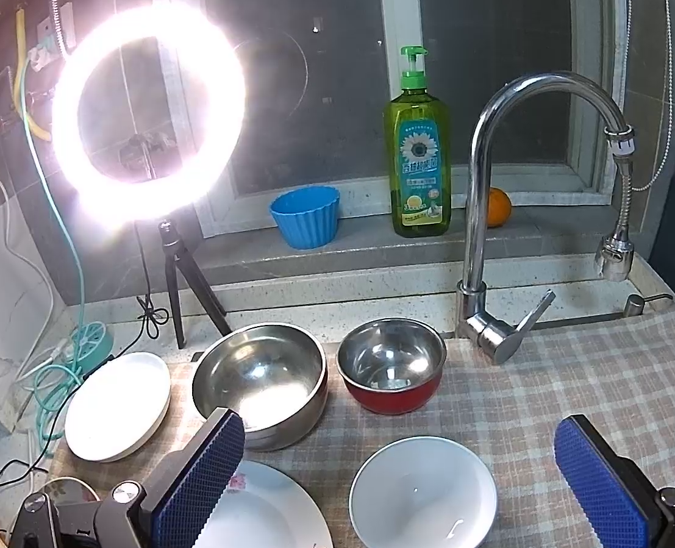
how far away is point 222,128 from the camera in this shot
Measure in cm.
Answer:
Its depth is about 39.5 centimetres.
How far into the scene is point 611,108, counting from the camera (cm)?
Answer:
27.4 centimetres, roughly.
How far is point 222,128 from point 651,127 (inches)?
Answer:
Around 24.8 inches, point to point.
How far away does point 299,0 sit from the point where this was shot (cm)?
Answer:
About 48.6 centimetres from the camera.
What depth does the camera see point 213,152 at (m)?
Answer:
I'd estimate 0.409 metres.
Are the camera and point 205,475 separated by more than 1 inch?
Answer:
Yes.
